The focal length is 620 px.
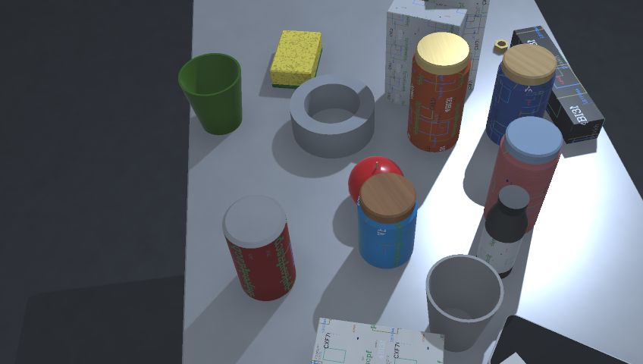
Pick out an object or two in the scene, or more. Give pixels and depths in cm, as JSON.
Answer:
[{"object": "bottle", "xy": [504, 230], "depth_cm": 63.7}, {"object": "cup", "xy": [213, 80], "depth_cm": 87.8}]

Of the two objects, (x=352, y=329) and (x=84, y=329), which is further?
(x=84, y=329)

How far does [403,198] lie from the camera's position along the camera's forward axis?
2.153 ft

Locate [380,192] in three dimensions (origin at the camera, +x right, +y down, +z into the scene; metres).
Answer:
(0.063, 0.012, 0.663)

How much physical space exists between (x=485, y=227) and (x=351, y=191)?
0.170m

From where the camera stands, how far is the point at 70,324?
5.376 feet

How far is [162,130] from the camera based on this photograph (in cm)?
205.8

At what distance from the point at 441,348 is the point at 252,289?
21.9 cm

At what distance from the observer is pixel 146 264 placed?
1.740m

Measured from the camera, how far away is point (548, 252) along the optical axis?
0.728 m

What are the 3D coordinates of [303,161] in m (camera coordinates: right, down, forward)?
(-0.024, -0.027, 0.837)

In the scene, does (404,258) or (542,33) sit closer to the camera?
(404,258)

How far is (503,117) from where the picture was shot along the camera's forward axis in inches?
31.01

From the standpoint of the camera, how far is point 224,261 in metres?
0.748

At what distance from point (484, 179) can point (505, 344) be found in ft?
0.752

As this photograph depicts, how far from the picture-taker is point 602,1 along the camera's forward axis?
233.7 cm

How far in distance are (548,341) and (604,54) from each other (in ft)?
5.870

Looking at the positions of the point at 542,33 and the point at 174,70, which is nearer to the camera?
the point at 542,33
